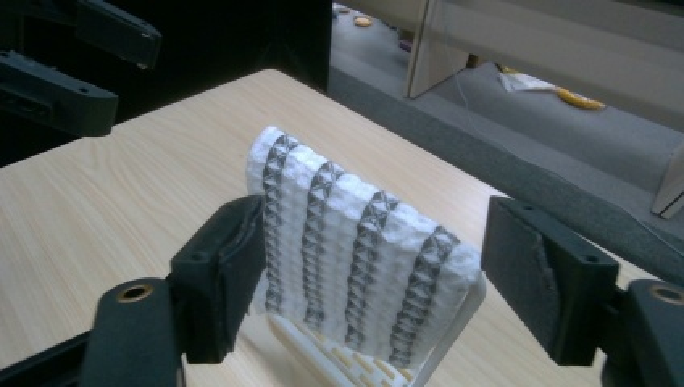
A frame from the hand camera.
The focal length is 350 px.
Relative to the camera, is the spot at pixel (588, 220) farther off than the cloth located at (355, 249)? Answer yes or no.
yes

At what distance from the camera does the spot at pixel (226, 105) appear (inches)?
approximately 22.9 in

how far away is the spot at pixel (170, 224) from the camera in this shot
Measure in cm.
approximately 40.3 cm

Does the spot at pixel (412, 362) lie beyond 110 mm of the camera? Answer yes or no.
yes

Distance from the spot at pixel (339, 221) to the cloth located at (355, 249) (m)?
approximately 0.017 m

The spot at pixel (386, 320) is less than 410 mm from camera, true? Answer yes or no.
yes

